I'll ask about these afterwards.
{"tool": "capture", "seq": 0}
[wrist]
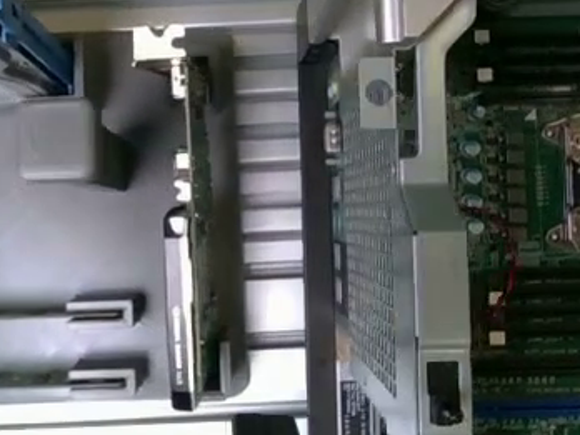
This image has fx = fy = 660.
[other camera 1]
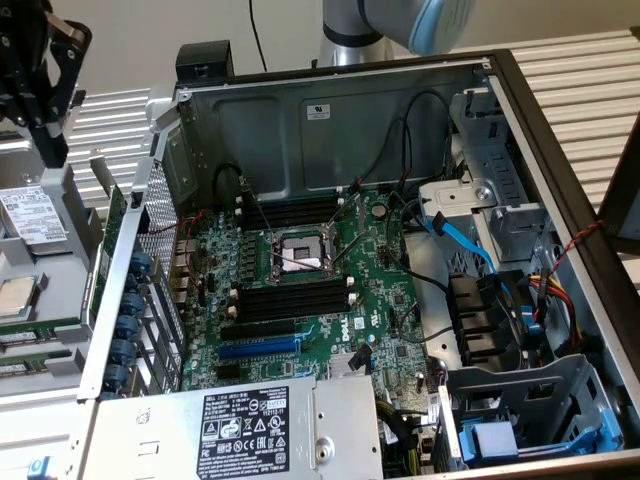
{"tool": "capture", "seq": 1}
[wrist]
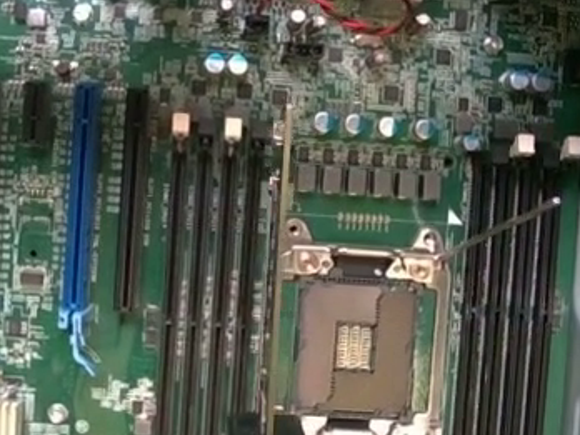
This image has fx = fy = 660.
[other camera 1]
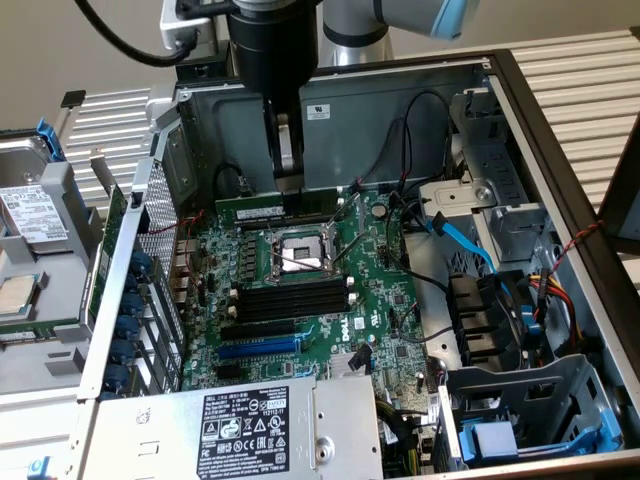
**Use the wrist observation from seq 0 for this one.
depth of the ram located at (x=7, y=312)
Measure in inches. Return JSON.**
{"answer_in": 13.8}

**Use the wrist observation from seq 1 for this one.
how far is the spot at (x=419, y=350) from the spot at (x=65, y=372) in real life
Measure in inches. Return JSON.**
{"answer_in": 5.8}

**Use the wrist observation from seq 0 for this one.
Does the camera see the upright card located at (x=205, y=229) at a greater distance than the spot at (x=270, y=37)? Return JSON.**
{"answer": false}

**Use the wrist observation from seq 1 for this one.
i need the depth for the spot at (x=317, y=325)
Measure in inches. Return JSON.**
{"answer_in": 11.0}

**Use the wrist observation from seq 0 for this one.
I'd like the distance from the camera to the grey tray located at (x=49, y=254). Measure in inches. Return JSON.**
{"answer_in": 14.0}

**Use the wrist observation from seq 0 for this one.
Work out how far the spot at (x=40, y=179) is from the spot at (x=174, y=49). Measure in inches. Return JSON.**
{"answer_in": 2.7}

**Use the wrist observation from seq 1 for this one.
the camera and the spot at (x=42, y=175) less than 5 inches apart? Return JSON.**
{"answer": false}

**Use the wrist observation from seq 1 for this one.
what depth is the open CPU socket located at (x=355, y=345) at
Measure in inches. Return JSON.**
{"answer_in": 11.1}

